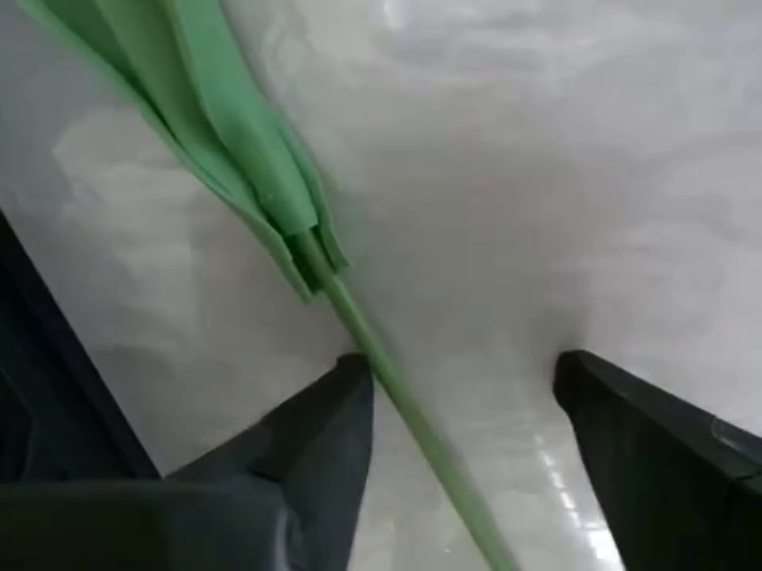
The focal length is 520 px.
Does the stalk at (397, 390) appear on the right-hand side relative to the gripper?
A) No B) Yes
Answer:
A) No
